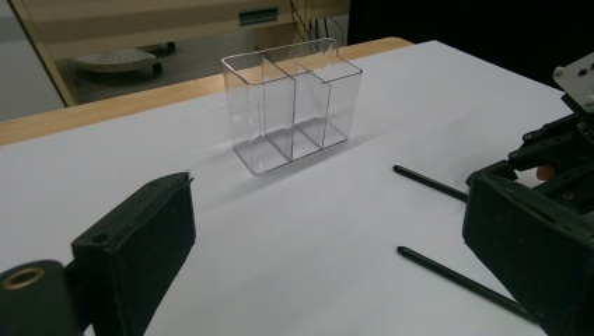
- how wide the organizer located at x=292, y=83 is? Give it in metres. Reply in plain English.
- Something like 0.132 m.
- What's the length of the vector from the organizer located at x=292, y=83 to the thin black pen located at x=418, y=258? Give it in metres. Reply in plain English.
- Looks like 0.177 m.
